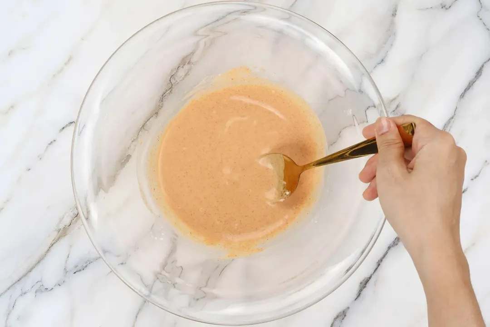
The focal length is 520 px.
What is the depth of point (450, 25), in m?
0.51
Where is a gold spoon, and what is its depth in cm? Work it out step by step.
Pixel: (294, 170)
Opposite edges: (277, 175), (414, 130)
Span in pixels = √((414 − 277)² + (175 − 130)²) = 144 px
Actual span ≈ 13.5 cm
Distance from the camera = focal length × actual span / span in pixels = 520 × 13.5 / 144 = 48.8 cm
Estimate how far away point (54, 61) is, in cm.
49.6
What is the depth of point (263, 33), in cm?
47.7
